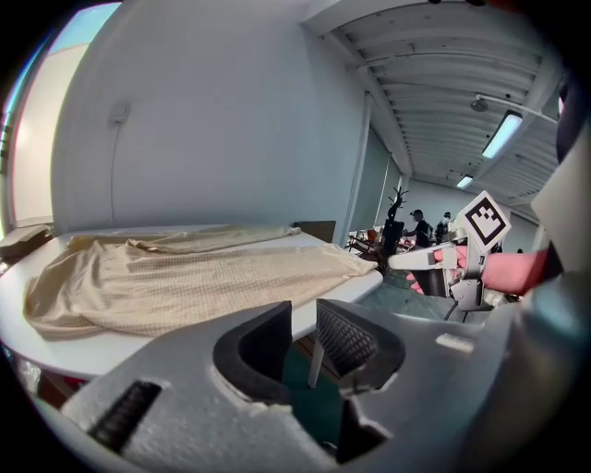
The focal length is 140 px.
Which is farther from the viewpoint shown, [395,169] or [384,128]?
[395,169]

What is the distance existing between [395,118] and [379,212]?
2002 millimetres

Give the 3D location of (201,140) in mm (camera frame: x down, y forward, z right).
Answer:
(-448, 509, -460)

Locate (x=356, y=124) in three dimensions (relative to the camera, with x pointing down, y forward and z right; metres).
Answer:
(-1.228, 1.238, 0.642)

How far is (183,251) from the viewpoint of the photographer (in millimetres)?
293

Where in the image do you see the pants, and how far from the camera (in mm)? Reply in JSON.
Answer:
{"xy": [185, 278], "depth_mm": 215}

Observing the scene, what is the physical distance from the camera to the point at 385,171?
2644mm

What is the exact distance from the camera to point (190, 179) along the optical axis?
54.1 cm

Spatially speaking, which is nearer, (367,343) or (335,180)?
(367,343)

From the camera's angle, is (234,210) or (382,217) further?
(382,217)

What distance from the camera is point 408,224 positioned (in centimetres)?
358.2

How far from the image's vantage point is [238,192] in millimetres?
727

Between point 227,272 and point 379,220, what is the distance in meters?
3.71

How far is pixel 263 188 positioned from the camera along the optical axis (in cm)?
82.5

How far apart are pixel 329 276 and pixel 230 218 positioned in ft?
2.16

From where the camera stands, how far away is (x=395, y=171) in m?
3.15

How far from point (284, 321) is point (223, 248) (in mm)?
344

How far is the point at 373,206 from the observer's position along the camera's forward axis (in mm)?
2671
